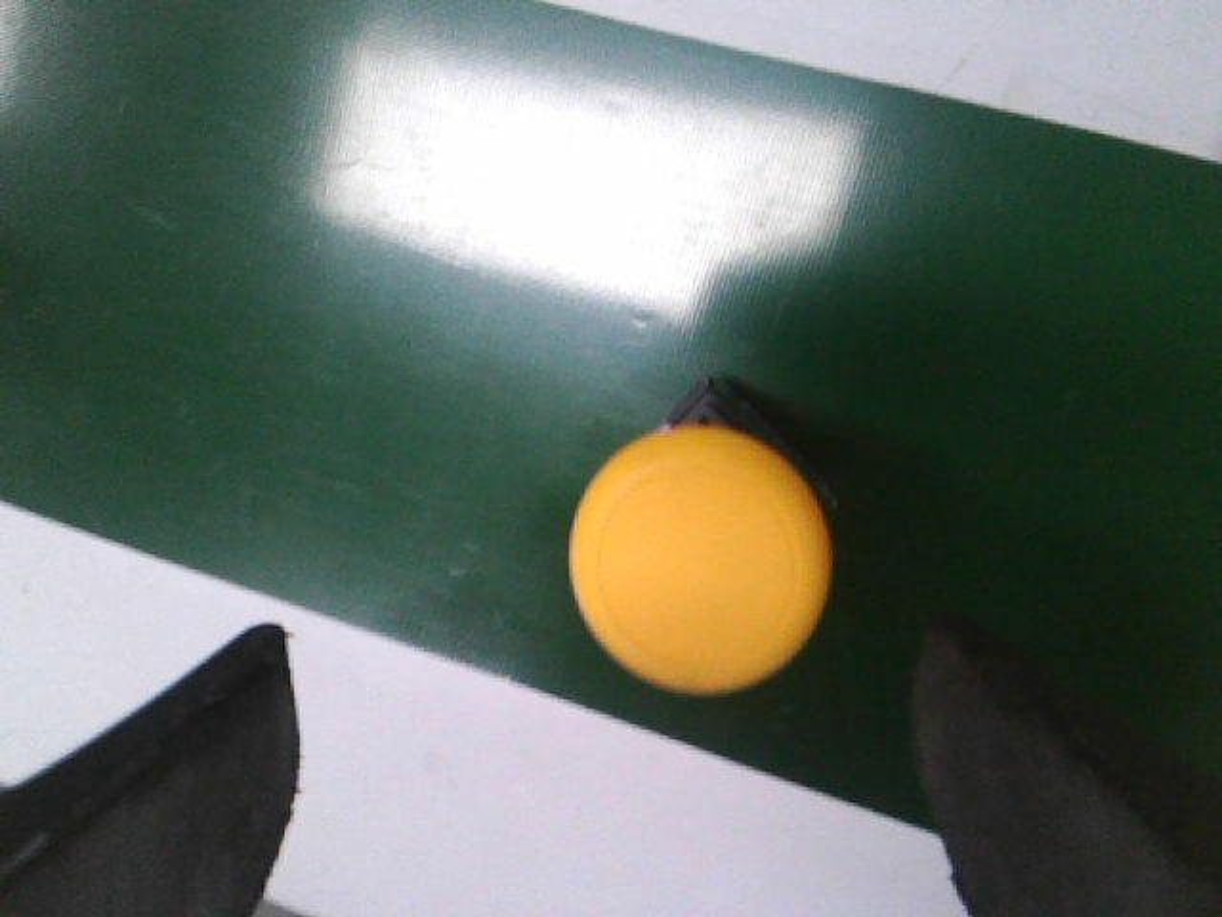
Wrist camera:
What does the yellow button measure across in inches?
Around 1.5 in.

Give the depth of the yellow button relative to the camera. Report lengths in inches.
Around 5.4 in.

